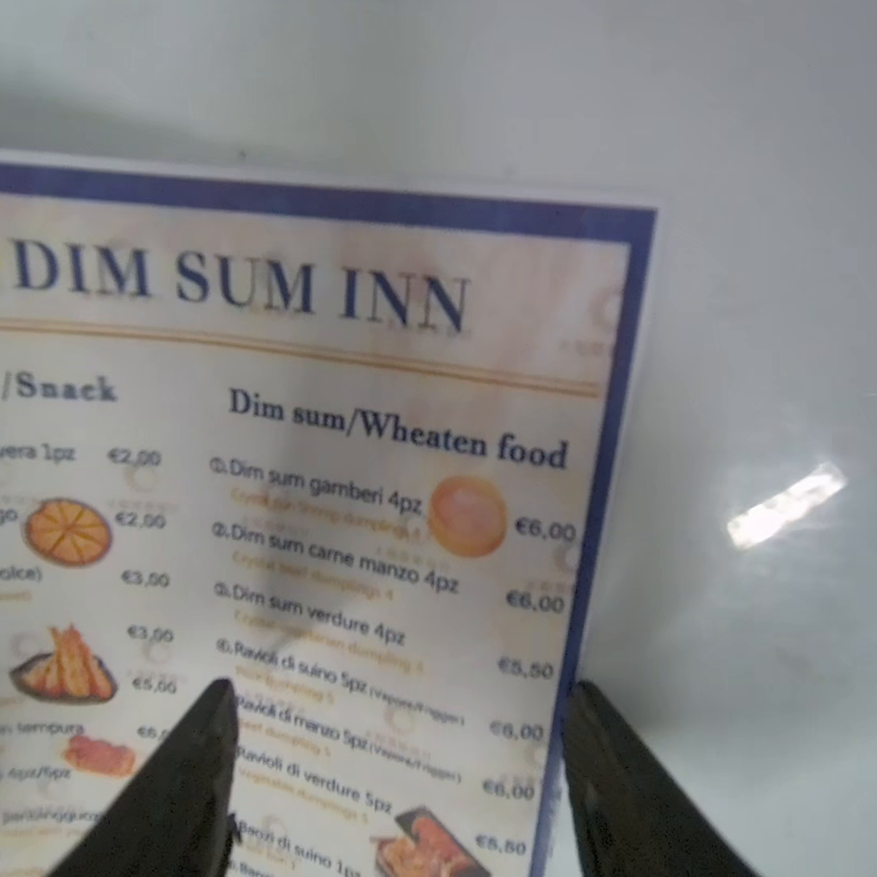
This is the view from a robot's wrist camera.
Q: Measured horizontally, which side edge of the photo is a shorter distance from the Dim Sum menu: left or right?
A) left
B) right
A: A
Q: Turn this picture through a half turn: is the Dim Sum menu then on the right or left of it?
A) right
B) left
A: A
